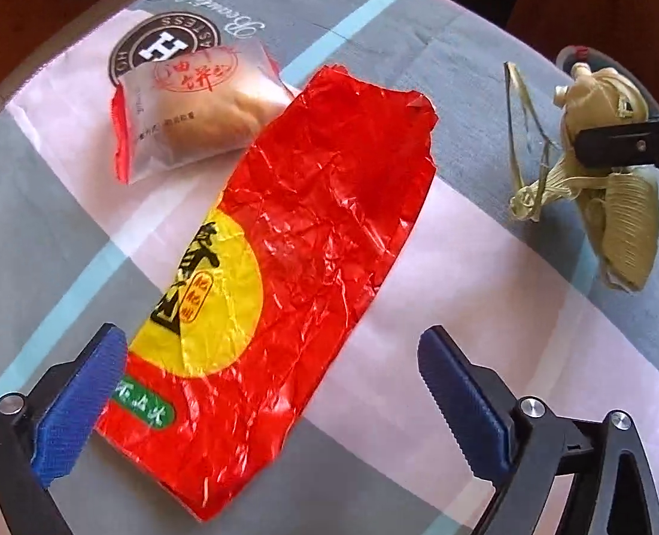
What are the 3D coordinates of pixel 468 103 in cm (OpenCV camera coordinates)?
(8.9, -9.6, 19.9)

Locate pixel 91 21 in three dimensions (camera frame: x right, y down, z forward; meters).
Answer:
(-0.745, -0.789, 0.804)

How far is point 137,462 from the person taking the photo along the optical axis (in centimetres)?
11.6

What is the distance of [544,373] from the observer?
155 millimetres

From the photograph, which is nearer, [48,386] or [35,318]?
[48,386]

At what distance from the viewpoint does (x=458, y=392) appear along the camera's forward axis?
88mm

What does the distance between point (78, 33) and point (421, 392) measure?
1317 millimetres

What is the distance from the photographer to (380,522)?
13.2 centimetres

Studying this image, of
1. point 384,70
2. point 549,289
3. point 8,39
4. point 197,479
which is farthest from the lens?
point 8,39

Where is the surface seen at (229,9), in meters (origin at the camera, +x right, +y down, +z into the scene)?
(-0.067, -0.190, 0.216)

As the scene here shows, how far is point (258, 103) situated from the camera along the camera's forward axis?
0.16 meters

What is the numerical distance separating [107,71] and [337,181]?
188mm

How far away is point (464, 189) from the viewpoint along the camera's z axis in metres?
0.18

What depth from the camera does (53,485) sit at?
11.9 centimetres

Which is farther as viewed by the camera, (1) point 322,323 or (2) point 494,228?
(2) point 494,228

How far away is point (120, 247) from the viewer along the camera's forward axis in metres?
0.16

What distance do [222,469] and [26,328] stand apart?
4.90 inches

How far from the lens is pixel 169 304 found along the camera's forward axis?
0.454ft

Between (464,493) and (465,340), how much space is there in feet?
0.24

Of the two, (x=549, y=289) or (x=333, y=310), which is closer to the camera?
(x=333, y=310)

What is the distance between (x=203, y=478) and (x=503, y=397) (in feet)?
0.36

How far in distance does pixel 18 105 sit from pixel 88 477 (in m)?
0.26

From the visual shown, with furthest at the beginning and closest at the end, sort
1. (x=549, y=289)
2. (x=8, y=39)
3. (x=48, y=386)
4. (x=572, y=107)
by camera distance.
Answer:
(x=8, y=39) > (x=549, y=289) > (x=572, y=107) > (x=48, y=386)
